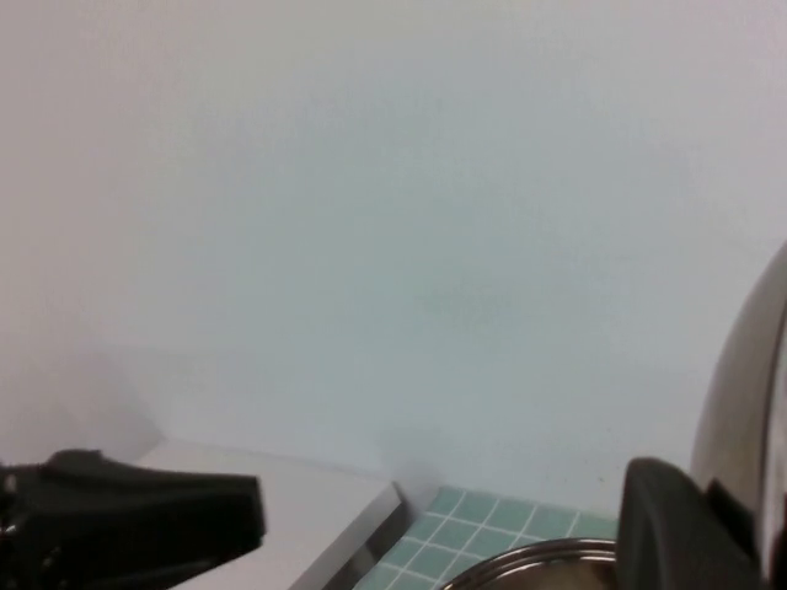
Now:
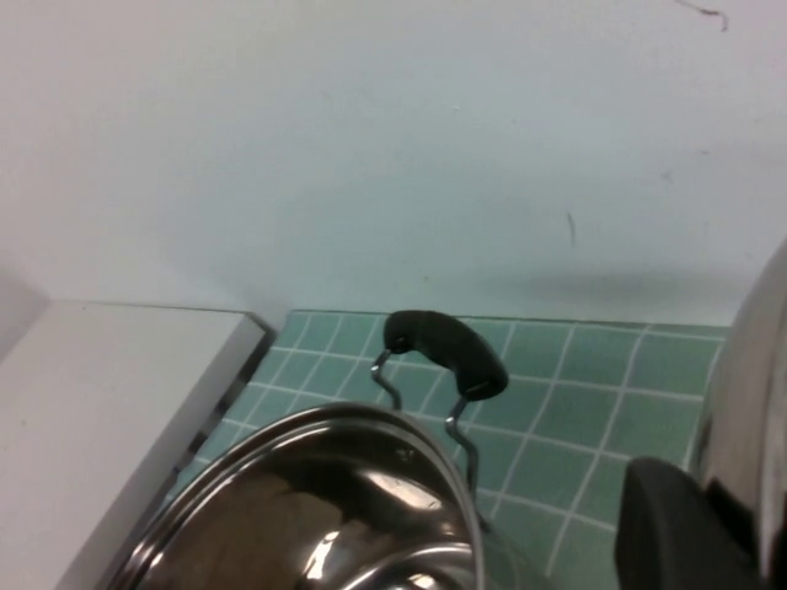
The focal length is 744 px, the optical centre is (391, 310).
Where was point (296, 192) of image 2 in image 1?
[524, 383]
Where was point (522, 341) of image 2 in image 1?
hidden
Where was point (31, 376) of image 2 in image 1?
hidden
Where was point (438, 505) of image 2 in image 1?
out of view
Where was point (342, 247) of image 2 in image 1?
[539, 435]
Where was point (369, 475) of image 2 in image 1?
out of view
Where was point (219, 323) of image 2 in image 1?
[365, 485]
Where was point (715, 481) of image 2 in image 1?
on the gripper
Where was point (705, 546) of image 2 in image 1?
on the gripper
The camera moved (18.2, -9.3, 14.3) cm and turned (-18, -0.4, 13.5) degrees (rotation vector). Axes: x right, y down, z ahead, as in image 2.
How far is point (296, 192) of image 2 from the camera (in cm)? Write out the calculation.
Match in image 1: (524, 383)
Lens distortion: small
Corrected for the turn = (524, 383) rotated by (18, 0.4, -13.5) degrees = (518, 113)
Shift in x = 518 - 296 = 222 px
Pixels from centre = 518 - 391 = 127 px
Depth = (focal length * move right - pixels from centre * move ahead) / shift = (744 * 18.2 - 127 * 14.3) / 222 = (13540.8 - 1816.1) / 222 = 11724.7 / 222 = 52.8 cm
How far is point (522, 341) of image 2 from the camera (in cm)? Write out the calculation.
Match in image 1: hidden, so can't triangulate
Estimated depth: about 52.9 cm
